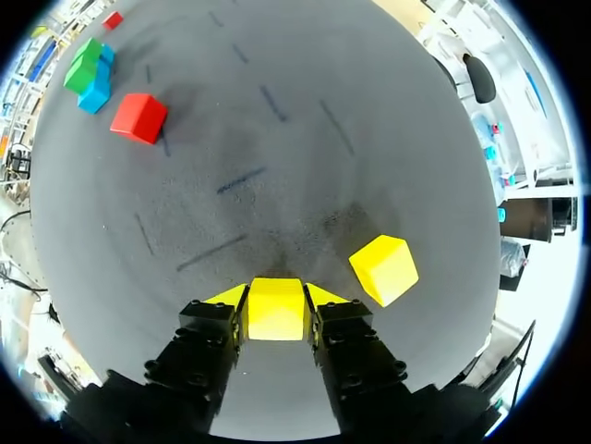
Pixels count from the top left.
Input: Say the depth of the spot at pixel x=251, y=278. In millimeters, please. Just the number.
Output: 124
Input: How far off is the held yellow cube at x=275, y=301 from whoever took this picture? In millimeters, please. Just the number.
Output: 94
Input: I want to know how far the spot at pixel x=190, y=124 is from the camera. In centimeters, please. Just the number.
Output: 12.0
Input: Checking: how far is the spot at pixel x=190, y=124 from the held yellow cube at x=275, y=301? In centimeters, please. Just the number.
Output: 13.0
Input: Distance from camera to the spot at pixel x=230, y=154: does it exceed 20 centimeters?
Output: no
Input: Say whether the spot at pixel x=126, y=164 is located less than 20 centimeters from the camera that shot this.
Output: yes
